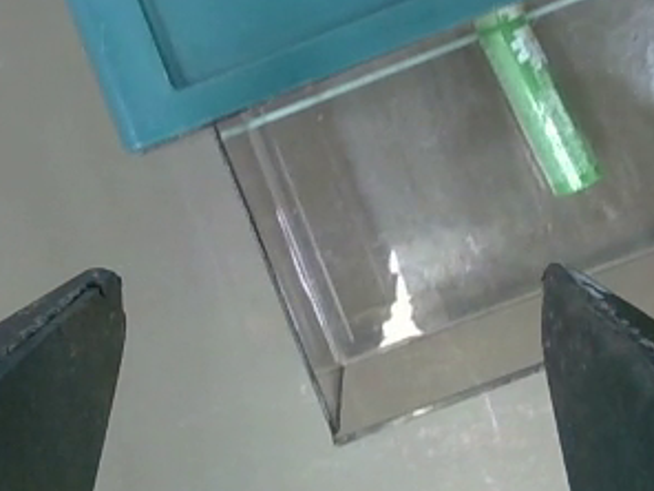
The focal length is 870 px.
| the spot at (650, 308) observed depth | 12.7 in |
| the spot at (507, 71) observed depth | 12.1 in |
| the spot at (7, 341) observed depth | 4.3 in |
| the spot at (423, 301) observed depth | 13.5 in |
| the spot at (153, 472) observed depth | 14.2 in |
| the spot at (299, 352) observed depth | 13.8 in |
